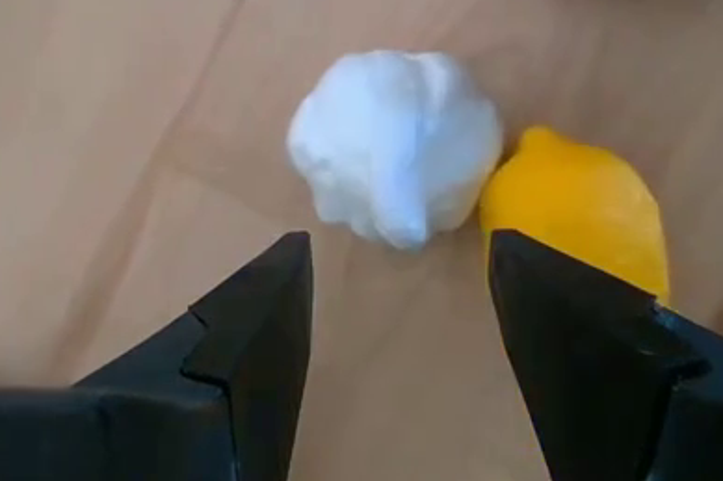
Question: Hauling the white garlic bulb near <396, 171> over to the yellow fruit near <573, 203>, which side of the white garlic bulb near <396, 171> is the trailing side, left or right?
Answer: Left

Question: Nudge the yellow fruit near <573, 203> a little leftward in the picture: are the white garlic bulb near <396, 171> and the yellow fruit near <573, 203> then closer together or further apart?
Answer: Closer together

